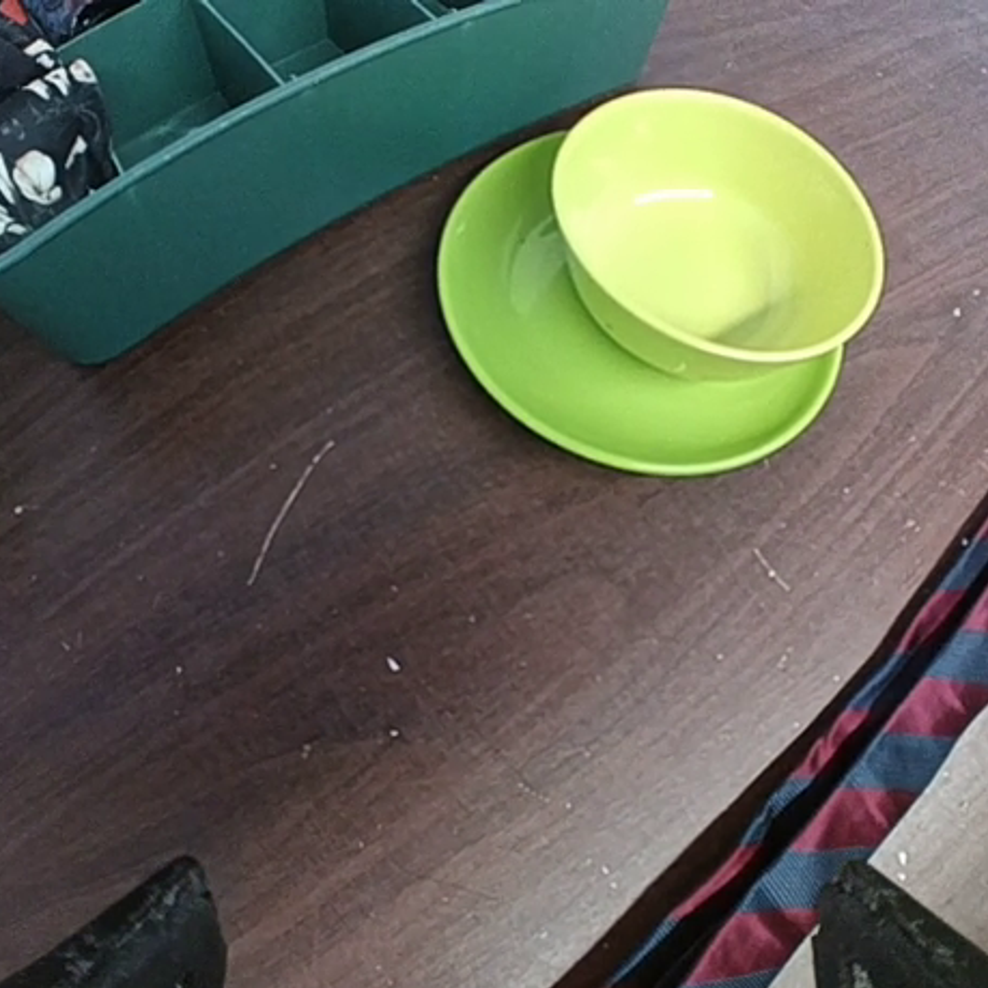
### If the dark green divided tray seen at (265, 117) were dragged vertically to the bottom of the photo, would the bottom-right quarter contain it?
no

### To slide the lime-green bowl seen at (724, 242) to the nearest side edge of the photo, which way should it move, right or left?
right

